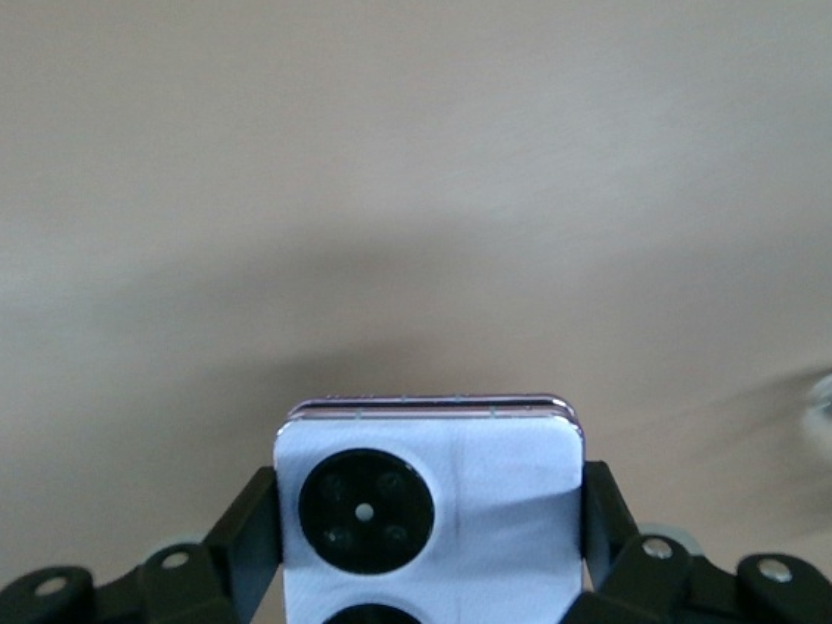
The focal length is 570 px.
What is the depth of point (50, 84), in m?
0.310
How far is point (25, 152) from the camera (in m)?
0.312
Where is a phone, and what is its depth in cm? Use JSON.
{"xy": [430, 509], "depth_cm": 13.0}
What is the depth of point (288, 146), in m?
0.318
